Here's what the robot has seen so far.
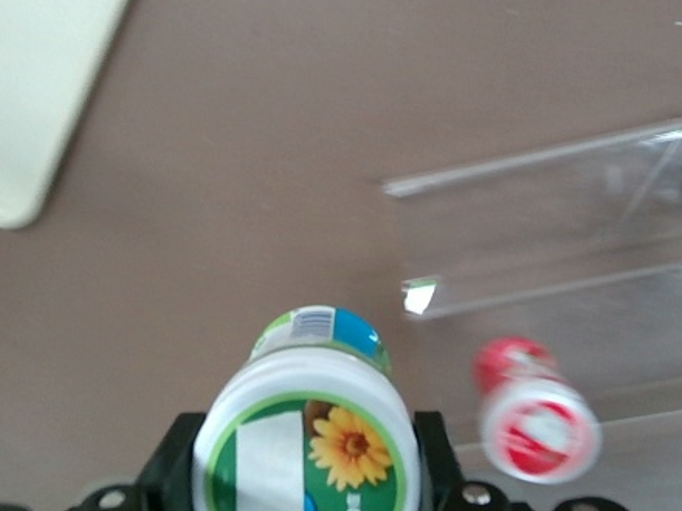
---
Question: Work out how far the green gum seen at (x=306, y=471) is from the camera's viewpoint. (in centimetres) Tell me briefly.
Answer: Around 14 centimetres.

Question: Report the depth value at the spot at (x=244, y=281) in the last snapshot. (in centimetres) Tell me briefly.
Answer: That's 50 centimetres.

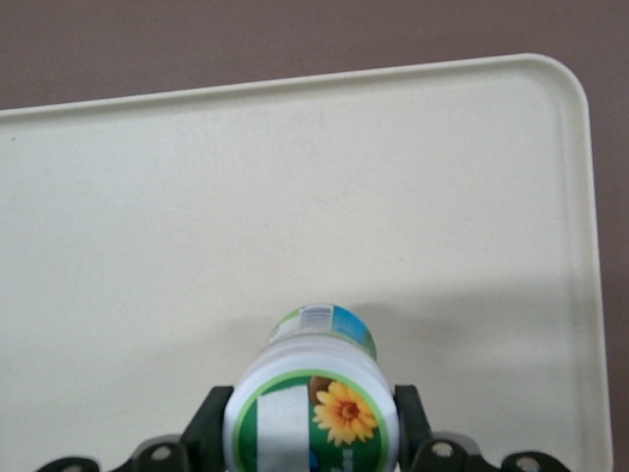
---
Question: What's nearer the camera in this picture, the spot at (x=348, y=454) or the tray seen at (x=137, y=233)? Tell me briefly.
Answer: I'd say the spot at (x=348, y=454).

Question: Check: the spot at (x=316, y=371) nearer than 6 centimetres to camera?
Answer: no

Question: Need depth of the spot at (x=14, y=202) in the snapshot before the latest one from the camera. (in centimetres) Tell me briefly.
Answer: 50 centimetres, roughly.

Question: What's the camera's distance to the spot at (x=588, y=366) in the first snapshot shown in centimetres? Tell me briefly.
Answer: Maybe 47 centimetres.

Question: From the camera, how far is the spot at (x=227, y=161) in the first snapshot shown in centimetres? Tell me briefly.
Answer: The spot at (x=227, y=161) in the first snapshot shown sits about 48 centimetres away.

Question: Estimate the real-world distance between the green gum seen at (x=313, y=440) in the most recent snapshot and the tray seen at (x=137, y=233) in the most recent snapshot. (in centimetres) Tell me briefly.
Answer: Estimated: 19 centimetres.

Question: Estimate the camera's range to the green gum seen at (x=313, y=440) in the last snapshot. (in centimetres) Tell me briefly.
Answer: The green gum seen at (x=313, y=440) in the last snapshot sits about 13 centimetres away.

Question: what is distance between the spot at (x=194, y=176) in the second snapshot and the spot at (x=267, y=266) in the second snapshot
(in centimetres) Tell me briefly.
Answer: Estimated: 7 centimetres.

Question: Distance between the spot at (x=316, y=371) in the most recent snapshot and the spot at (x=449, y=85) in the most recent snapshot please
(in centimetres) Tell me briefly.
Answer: My estimate is 20 centimetres.

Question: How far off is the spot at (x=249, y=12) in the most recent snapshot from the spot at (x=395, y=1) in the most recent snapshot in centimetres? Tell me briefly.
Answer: Somewhere around 9 centimetres.

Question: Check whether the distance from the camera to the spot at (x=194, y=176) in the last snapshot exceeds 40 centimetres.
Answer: no

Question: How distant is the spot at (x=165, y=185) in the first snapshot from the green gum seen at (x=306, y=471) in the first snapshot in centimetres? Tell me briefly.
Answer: 39 centimetres or so.

